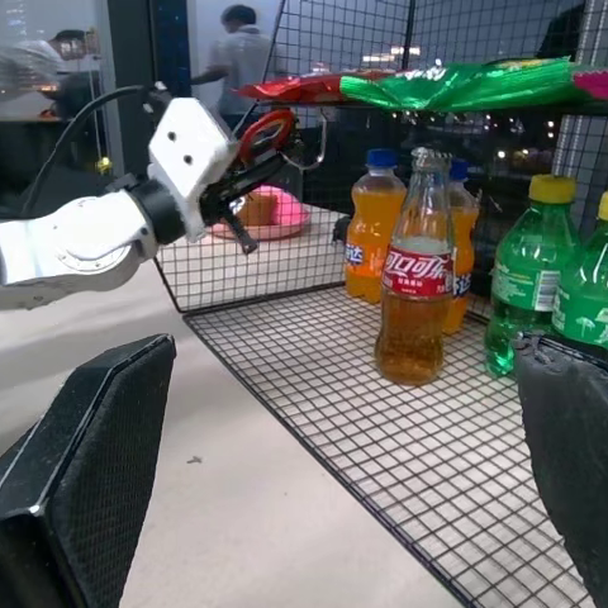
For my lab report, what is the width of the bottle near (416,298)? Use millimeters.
Roughly 48mm.
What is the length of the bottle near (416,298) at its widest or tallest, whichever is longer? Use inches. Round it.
I'd put the bottle near (416,298) at 7in.
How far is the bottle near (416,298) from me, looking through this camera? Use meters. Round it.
Around 0.36m.
